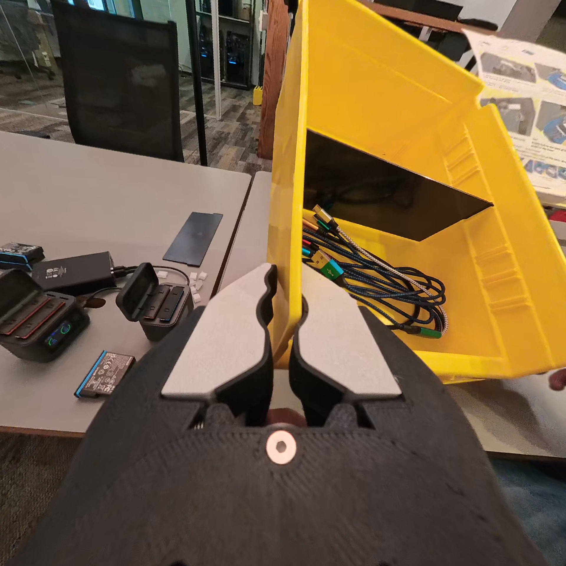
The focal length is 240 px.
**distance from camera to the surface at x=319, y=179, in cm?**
19.8 cm

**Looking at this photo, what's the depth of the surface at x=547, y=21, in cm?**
471.4 cm

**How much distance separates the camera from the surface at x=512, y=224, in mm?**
202 mm

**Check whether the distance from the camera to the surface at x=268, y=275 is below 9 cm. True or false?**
false

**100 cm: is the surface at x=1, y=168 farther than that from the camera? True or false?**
false

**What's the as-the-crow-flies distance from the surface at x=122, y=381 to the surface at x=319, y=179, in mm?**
189 mm

